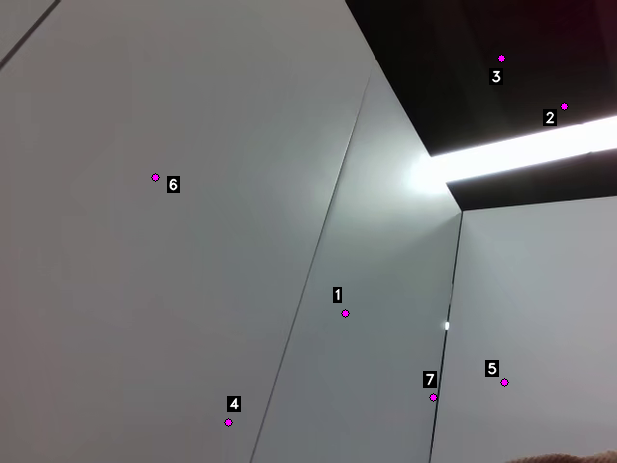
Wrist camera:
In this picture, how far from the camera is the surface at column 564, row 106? 234.2 cm
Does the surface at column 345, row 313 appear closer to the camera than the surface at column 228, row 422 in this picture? no
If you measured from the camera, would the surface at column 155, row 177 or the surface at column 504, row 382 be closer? the surface at column 155, row 177
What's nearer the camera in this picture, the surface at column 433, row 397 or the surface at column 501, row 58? the surface at column 433, row 397
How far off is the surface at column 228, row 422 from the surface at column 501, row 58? 200.7 cm
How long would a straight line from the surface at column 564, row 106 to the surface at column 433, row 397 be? 172.2 cm
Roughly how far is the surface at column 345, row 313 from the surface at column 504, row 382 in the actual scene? 36.8 cm
